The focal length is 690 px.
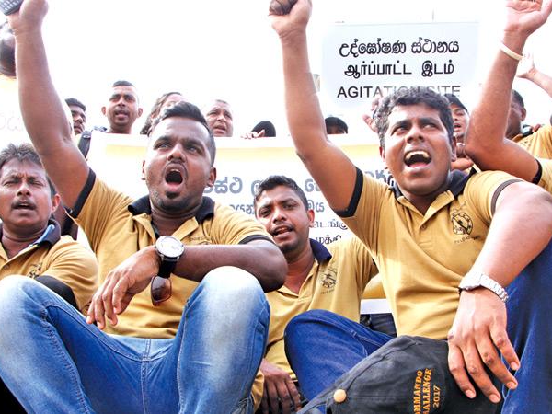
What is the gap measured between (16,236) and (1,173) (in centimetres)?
38

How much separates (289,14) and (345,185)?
696mm

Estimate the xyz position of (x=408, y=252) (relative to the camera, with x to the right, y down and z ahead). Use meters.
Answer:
(0.51, 0.17, 2.63)

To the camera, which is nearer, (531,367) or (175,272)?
(531,367)

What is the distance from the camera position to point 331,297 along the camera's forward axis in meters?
3.60

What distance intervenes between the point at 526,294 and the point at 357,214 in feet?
2.78

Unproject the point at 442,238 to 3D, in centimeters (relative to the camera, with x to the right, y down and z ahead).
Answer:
(64, 12, 262)

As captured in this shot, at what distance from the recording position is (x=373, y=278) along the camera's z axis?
3.96m

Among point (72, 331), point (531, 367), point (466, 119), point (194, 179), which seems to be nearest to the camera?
point (531, 367)

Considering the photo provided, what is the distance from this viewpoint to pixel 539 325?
204cm

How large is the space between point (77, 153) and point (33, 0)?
673mm

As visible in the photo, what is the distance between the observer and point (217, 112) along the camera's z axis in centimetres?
582

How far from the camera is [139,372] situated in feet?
8.24

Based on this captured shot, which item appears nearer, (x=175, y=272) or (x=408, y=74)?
(x=175, y=272)

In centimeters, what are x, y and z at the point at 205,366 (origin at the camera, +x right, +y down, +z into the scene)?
(-22, 50, 217)

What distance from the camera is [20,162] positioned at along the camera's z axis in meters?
3.86

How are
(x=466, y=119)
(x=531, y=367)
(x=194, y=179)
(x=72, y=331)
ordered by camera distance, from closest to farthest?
(x=531, y=367) < (x=72, y=331) < (x=194, y=179) < (x=466, y=119)

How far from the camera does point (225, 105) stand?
5914 mm

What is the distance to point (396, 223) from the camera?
2734 millimetres

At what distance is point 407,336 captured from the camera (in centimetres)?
214

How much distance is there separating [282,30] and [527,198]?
112cm

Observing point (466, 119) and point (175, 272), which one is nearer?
point (175, 272)

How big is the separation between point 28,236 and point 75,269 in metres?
0.47
